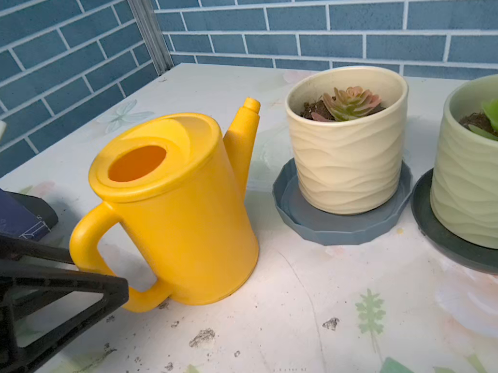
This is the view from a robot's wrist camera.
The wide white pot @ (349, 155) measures 10 centimeters across.
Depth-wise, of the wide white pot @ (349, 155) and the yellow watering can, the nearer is the yellow watering can.
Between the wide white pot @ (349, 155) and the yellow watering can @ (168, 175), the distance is 15 centimeters.
